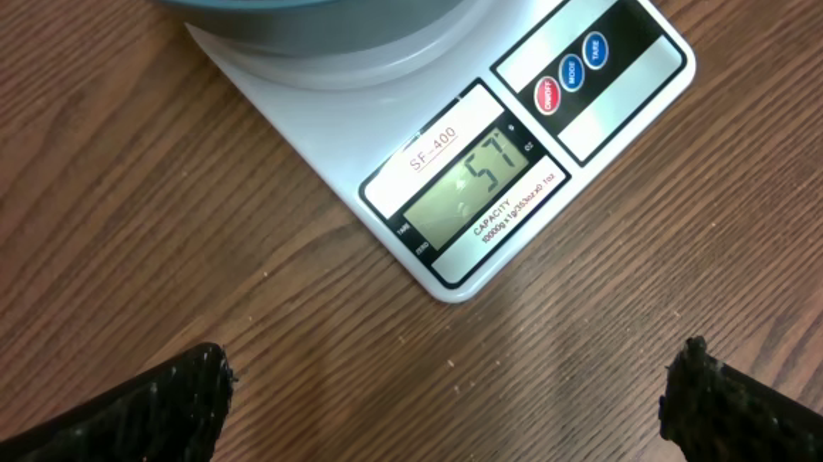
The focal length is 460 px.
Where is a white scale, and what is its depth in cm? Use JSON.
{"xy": [459, 126], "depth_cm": 18.3}
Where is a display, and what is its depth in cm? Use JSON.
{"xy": [484, 172], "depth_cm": 18.3}
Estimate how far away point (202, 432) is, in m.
0.085
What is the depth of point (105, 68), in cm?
20.8
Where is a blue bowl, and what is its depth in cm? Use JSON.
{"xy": [358, 17], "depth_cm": 12.1}
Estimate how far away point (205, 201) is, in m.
0.200
